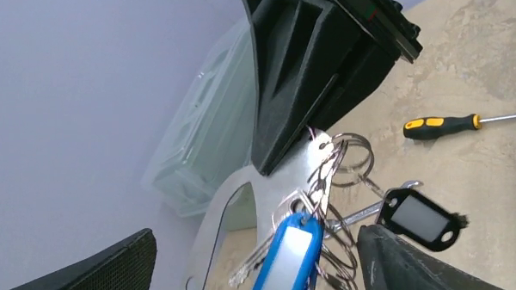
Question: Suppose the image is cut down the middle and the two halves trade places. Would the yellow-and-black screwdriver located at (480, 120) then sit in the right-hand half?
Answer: No

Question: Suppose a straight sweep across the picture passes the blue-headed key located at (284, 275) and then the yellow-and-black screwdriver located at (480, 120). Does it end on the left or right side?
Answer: Right

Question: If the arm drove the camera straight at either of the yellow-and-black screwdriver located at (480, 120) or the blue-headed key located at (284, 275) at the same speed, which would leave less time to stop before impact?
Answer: The blue-headed key

